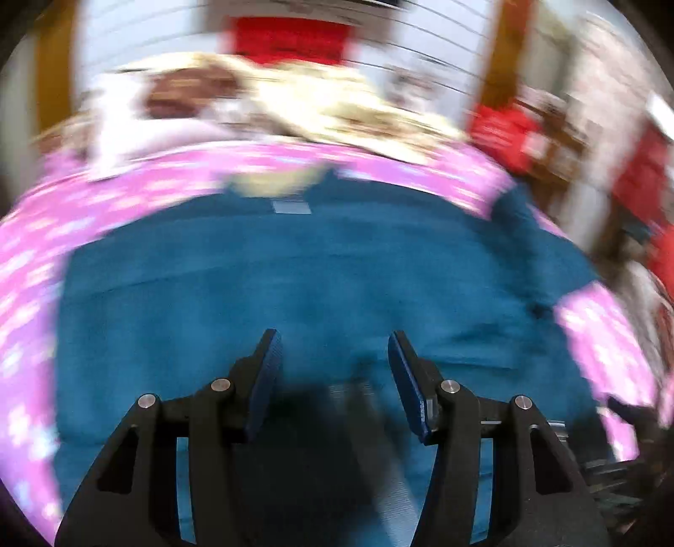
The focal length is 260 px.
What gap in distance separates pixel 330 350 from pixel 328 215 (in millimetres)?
167

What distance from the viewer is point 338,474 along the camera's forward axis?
126mm

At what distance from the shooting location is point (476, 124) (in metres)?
1.003

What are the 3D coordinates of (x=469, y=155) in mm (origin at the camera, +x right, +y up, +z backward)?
(430, 380, -677)

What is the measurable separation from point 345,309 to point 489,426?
165mm

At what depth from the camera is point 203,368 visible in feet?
0.521

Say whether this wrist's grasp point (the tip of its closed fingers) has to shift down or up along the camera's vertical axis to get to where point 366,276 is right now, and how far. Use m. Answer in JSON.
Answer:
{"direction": "up", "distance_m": 0.034}

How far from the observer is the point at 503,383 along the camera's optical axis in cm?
17.8

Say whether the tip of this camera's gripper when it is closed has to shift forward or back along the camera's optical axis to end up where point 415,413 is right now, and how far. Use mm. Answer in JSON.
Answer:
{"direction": "back", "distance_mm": 58}

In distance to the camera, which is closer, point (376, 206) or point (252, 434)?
point (252, 434)

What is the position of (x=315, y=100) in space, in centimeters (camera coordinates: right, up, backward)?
(-5.7, 56.0, -69.0)

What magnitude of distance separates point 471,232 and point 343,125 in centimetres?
58.4

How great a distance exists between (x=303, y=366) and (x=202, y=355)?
0.245 feet

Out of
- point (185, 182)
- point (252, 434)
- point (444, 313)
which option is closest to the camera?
point (252, 434)

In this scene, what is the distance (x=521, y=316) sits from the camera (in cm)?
24.6

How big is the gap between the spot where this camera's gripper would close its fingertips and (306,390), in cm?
5.8

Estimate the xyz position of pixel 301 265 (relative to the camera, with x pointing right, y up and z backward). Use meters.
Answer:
(-0.031, 0.010, -0.247)

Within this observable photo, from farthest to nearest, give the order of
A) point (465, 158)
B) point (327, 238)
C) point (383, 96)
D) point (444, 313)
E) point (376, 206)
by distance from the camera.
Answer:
point (383, 96), point (465, 158), point (376, 206), point (327, 238), point (444, 313)

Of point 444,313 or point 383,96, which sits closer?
point 444,313

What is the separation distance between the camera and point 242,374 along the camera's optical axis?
81 mm

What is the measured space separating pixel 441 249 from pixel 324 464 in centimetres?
26.6

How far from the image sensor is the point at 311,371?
17.6 cm

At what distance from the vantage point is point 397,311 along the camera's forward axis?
0.743 ft

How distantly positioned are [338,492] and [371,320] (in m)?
0.141

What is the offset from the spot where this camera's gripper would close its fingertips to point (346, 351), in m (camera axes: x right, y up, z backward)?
(0.010, -0.023, -0.061)

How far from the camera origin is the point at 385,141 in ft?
2.067

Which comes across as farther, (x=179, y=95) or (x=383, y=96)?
(x=383, y=96)
